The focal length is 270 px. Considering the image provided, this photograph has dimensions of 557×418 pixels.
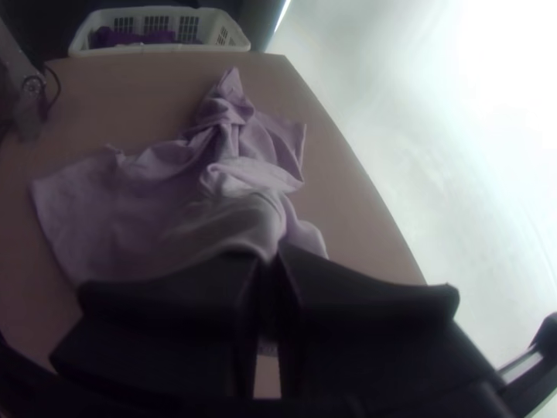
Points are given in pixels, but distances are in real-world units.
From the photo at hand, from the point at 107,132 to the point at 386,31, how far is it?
0.695 meters

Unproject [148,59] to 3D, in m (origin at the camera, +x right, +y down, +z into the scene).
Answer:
(-0.330, -0.369, 0.532)

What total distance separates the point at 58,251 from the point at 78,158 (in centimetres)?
16.6

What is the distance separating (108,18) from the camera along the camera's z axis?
0.649 meters

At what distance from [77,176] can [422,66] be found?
2.389 feet

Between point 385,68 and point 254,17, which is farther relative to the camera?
point 254,17

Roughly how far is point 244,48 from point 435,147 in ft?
1.948

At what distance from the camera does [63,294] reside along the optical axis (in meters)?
0.246

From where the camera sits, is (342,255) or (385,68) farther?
(385,68)

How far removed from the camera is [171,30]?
82.4 centimetres

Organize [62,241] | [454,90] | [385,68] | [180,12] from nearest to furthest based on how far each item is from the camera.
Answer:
1. [62,241]
2. [454,90]
3. [385,68]
4. [180,12]

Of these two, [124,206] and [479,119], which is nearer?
[124,206]

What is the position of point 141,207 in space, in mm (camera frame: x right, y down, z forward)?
(-199, 3, 350)

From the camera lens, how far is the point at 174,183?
1.279ft

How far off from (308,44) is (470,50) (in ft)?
2.036

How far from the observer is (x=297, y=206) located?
1.460 ft

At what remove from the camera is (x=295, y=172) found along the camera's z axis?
0.484 m

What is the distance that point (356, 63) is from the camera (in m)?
0.659

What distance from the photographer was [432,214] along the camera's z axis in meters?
0.544

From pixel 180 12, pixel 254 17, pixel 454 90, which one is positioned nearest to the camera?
pixel 454 90

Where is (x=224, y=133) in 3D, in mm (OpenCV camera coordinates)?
(-88, -122, 416)

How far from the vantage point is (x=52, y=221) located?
282 mm

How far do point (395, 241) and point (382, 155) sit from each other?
0.889 feet
